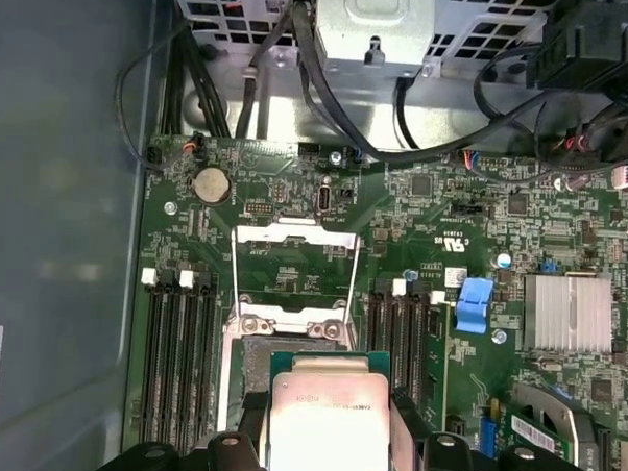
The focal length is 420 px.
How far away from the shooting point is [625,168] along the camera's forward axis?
0.246 m

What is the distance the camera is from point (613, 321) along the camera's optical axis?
0.244 metres

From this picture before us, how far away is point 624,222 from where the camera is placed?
0.250m

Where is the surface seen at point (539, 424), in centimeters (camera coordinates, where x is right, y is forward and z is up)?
(10.3, 18.8, -8.6)

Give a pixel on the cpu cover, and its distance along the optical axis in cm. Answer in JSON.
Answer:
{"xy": [295, 233], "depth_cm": 24.0}

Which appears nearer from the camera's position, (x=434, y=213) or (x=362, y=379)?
(x=362, y=379)

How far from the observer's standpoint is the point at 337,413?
146mm

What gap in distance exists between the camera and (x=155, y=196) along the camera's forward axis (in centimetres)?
24.0

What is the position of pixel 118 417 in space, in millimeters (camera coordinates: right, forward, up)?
(-109, 225, -101)

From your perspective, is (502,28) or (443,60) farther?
(443,60)

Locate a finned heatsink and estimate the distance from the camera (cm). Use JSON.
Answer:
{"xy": [568, 314], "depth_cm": 23.2}

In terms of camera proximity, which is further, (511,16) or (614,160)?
(614,160)

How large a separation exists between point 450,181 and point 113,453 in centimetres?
24.6

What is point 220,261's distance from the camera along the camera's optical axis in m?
0.238

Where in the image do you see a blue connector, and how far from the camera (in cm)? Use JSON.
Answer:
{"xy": [474, 303], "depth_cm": 23.8}

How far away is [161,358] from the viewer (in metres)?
0.229

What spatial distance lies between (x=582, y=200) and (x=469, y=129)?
0.079 metres

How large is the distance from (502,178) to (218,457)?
0.730 ft

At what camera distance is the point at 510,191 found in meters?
0.249

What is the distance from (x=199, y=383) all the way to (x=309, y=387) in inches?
4.12
